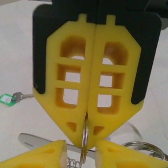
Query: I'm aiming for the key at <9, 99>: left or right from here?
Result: left
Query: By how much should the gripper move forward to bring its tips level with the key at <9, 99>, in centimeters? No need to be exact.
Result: roughly 28 cm
